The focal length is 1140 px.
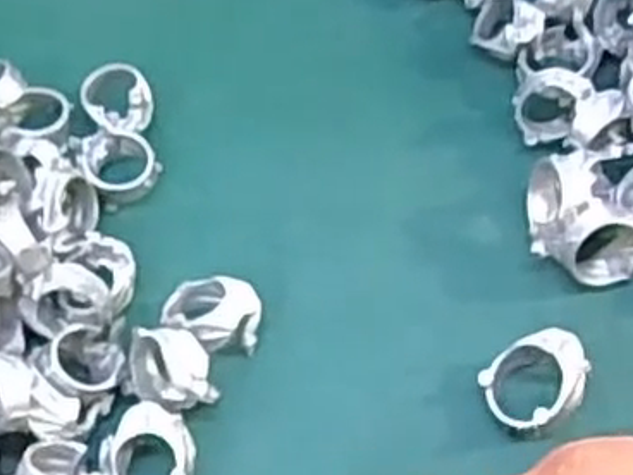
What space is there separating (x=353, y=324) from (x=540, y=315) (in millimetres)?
59

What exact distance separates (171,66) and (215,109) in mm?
29

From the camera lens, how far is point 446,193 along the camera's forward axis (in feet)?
1.256

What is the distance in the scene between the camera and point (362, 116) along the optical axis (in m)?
0.406

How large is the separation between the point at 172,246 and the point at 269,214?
34mm

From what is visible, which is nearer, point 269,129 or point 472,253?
point 472,253

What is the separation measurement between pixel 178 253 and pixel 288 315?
0.147 ft

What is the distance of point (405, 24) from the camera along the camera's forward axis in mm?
426

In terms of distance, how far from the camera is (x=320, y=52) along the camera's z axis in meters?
0.424

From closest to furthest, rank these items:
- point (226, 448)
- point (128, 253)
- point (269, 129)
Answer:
point (226, 448)
point (128, 253)
point (269, 129)

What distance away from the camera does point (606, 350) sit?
1.138ft

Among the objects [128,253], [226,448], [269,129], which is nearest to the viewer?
[226,448]

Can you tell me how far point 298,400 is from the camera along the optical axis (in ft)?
1.131

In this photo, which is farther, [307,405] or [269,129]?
[269,129]

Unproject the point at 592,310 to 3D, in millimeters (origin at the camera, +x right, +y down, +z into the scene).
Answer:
(87, 23, 354)

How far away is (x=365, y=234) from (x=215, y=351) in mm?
65

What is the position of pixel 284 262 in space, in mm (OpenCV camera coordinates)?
(-10, 8, 376)

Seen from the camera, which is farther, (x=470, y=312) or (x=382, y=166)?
(x=382, y=166)

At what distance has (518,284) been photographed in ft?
1.183

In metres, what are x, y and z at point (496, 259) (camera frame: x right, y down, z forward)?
(0.058, 0.007, 0.366)

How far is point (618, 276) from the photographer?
1.169 ft

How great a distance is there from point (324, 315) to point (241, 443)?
5.0 centimetres

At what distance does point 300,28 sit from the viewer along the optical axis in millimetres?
433
